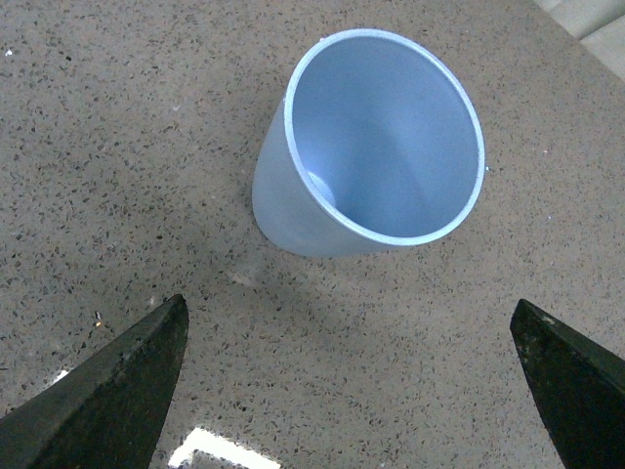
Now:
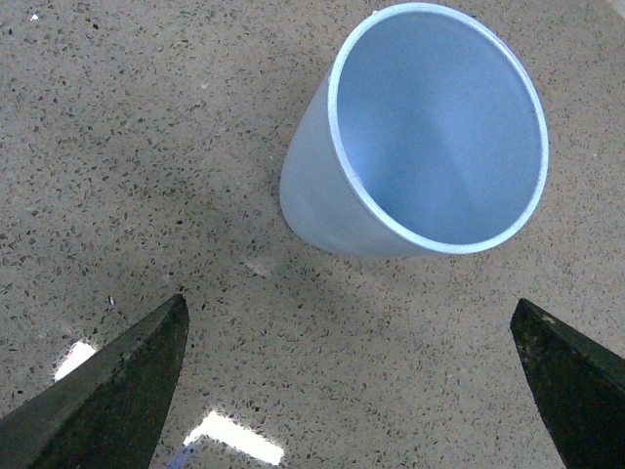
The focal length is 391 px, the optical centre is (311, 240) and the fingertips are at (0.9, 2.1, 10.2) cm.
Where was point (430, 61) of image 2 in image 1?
[377, 78]
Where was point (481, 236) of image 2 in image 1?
[432, 228]
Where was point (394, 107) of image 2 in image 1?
[349, 121]
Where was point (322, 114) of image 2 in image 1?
[281, 130]
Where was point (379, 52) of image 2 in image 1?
[329, 74]
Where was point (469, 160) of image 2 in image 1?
[420, 163]
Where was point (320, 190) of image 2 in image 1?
[286, 199]
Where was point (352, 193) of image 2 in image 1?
[312, 201]
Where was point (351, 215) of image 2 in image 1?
[315, 220]
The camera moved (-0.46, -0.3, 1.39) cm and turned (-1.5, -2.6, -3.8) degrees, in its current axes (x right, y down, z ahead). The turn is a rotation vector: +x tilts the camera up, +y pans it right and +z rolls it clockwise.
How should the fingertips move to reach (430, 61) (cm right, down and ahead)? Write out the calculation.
Match in image 1: (377, 78)
Lens distortion: small
Without the rotation = (377, 78) rotated by (1.5, 2.6, 3.8) degrees = (407, 70)
Shift in x = 407 - 430 = -23 px
Pixels from centre = 407 - 311 = 96 px
Depth = (focal length * move right - pixels from centre * move ahead) / shift = (391 * (-0.46) - 96 * 1.39) / (-23) = (-179.86 - 133.44) / (-23) = -313.3 / (-23) = 13.6 cm
Right of the camera = (x - centre x) * depth / focal length = (430 - 311) * 13.6 / 391 = 4.1 cm
Down from the camera = (y - centre y) * depth / focal length = (61 - 240) * 13.6 / 391 = -6.2 cm
From the fingertips = (right, down, depth) - fingertips = (4.1, -6.2, 13.6) - (0.9, 2.1, 10.2) = (3.2, -8.3, 3.4) cm
Would closing now pinch that exact spot? no
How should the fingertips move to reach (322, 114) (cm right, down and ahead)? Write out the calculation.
Match in image 1: (281, 130)
Lens distortion: small
Without the rotation = (281, 130) rotated by (1.5, 2.6, 3.8) degrees = (306, 118)
Shift in x = 306 - 322 = -16 px
Pixels from centre = 306 - 311 = -5 px
Depth = (focal length * move right - pixels from centre * move ahead) / shift = (391 * (-0.46) - (-5) * 1.39) / (-16) = (-179.86 - (-6.95)) / (-16) = -172.91 / (-16) = 10.8 cm
Right of the camera = (x - centre x) * depth / focal length = (322 - 311) * 10.8 / 391 = 0.3 cm
Down from the camera = (y - centre y) * depth / focal length = (114 - 240) * 10.8 / 391 = -3.5 cm
From the fingertips = (right, down, depth) - fingertips = (0.3, -3.5, 10.8) - (0.9, 2.1, 10.2) = (-0.6, -5.6, 0.6) cm
Would closing now pinch that exact spot? no
